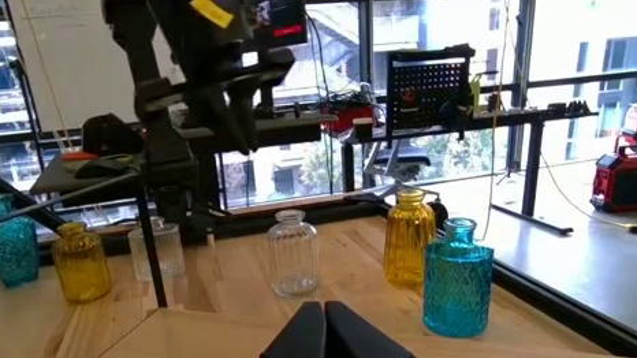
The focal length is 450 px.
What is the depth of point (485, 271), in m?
0.419
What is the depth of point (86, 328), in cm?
50.6
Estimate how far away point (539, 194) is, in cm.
354.3
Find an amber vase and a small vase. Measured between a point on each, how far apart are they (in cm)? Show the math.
Amber vase: at (412, 230), depth ≈ 53.2 cm
Small vase: at (7, 238), depth ≈ 61.6 cm
Difference across the image ≈ 53.8 cm
Depth difference = 61.6 − 53.2 = 8.4 cm
Distance = √(difference across the image² + depth difference²) = √(53.8² + 8.4²) = 54.5 cm
